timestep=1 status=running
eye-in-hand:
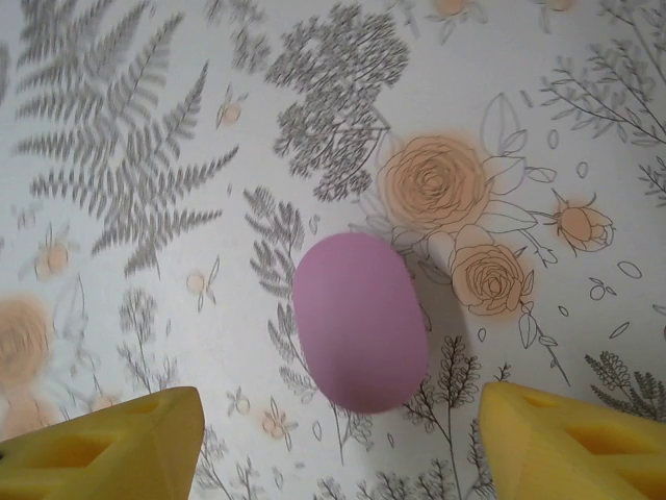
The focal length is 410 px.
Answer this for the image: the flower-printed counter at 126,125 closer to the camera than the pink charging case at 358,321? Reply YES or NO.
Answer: NO
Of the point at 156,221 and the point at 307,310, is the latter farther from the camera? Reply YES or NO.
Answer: NO
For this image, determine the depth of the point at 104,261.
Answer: Approx. 17.4 centimeters
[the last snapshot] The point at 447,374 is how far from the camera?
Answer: Approx. 14.8 centimeters
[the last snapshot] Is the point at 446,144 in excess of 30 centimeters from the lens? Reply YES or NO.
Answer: NO
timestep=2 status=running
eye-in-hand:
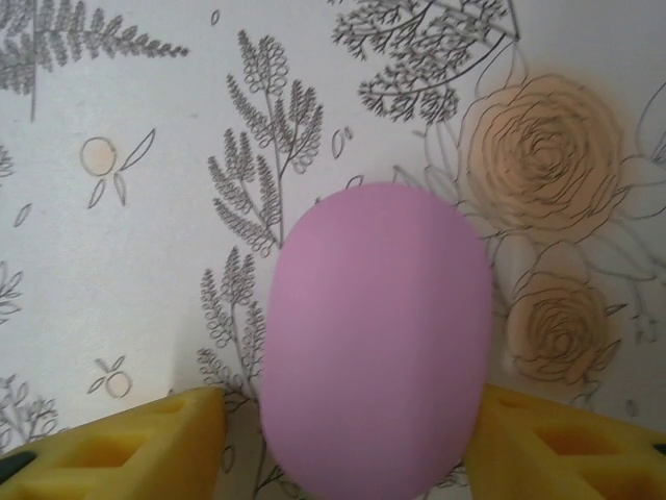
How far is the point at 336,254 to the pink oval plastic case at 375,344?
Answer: Approx. 1.6 centimeters
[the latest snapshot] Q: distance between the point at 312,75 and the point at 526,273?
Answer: Approx. 6.9 centimeters
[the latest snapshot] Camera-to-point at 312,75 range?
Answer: Approx. 9.3 centimeters
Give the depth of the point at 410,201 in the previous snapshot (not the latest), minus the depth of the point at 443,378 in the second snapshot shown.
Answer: 8.9 centimeters
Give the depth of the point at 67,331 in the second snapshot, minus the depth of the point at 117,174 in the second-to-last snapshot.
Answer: -8.7 centimeters
